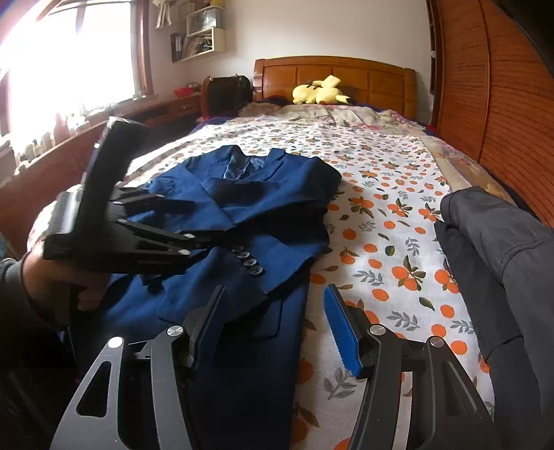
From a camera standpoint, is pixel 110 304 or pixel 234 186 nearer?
pixel 110 304

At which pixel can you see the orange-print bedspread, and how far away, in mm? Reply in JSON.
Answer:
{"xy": [381, 194], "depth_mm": 397}

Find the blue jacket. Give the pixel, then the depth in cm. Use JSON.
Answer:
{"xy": [242, 222], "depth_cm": 27.3}

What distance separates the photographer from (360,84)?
1.375 meters

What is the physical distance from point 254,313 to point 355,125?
121.7 centimetres

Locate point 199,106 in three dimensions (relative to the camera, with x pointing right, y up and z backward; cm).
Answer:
(-74.7, 123.5, -167.4)

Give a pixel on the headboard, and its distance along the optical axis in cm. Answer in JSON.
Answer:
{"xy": [360, 79], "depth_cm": 135.0}

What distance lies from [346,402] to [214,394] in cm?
9.8

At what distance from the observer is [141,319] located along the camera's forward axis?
17.9 centimetres

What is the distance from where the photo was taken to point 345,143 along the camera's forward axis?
0.700 metres

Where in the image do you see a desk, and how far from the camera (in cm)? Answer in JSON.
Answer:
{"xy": [145, 114], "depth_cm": 119.5}

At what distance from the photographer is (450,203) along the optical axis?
253 millimetres

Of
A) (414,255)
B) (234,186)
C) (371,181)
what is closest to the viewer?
(414,255)

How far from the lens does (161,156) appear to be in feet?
2.140

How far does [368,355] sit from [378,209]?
1.096 ft

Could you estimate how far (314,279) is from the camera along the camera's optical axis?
0.737 ft

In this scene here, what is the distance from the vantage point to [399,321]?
17.8 centimetres

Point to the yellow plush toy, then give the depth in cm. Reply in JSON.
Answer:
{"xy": [319, 91], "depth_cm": 140.0}

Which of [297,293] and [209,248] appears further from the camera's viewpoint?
[209,248]

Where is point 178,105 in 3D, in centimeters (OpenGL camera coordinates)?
(-86.0, 112.8, -145.4)

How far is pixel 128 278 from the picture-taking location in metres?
0.225

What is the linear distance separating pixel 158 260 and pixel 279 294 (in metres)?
0.106

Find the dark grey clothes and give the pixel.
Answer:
[492, 242]
